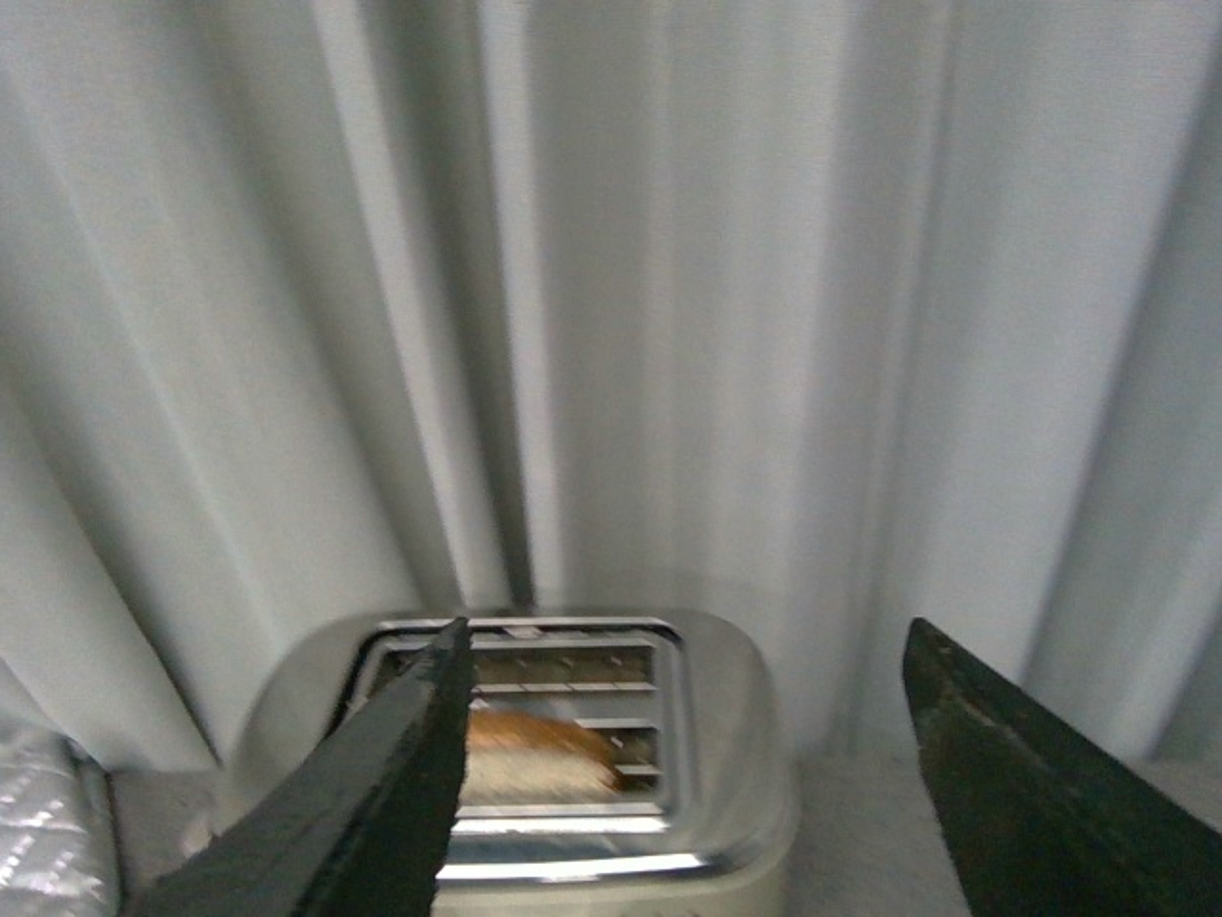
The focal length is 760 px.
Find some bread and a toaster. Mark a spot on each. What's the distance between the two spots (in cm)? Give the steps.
Bread: at (533, 753), depth ≈ 30.4 cm
Toaster: at (737, 734), depth ≈ 34.0 cm
Difference in the image plane ≈ 8.8 cm
Depth difference = 34.0 - 30.4 = 3.6 cm
Straight-line distance = sqrt(difference in the image plane^2 + depth difference^2) = sqrt(8.8^2 + 3.6^2) = 9.5 cm
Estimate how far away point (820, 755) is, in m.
0.555
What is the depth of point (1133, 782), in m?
0.069
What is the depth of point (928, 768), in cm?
9.2
